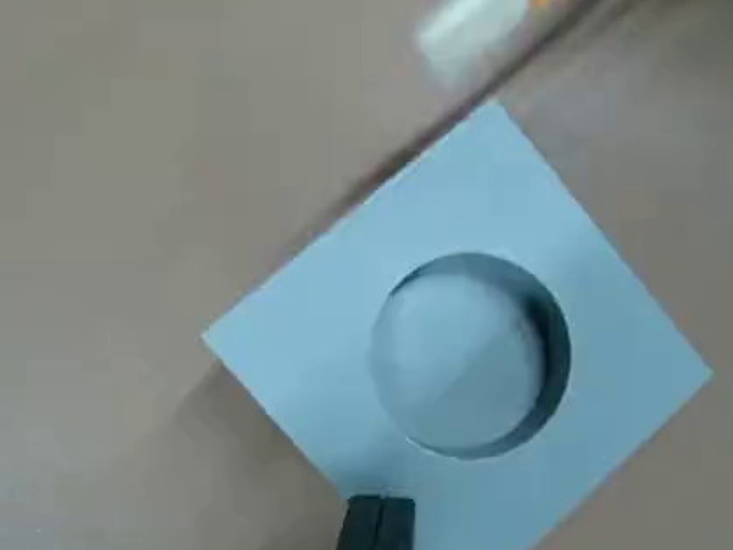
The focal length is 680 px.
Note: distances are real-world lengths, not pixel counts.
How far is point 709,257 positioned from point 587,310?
11.6 centimetres

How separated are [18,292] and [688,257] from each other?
238mm

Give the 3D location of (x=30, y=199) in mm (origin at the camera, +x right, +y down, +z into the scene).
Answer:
(-112, -25, 239)

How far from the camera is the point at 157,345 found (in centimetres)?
23.8

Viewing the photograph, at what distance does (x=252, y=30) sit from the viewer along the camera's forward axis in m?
0.25

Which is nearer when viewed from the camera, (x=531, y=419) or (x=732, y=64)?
(x=531, y=419)

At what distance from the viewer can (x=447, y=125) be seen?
0.814ft

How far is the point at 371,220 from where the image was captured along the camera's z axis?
161 millimetres

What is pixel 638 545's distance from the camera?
9.51 inches

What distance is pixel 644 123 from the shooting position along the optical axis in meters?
0.25

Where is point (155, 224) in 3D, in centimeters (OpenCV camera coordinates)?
(-7.1, -1.7, 24.0)

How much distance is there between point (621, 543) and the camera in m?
0.24

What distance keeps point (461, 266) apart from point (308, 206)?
0.09m

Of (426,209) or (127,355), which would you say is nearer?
(426,209)

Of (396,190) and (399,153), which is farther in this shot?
(399,153)

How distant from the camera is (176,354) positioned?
0.780 feet

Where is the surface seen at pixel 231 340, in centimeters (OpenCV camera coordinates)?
(-3.0, 1.5, 15.5)

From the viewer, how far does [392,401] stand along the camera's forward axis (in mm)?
167

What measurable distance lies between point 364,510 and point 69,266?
14.8 centimetres

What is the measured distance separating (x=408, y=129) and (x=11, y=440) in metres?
0.17

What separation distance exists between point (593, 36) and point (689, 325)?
0.377 feet
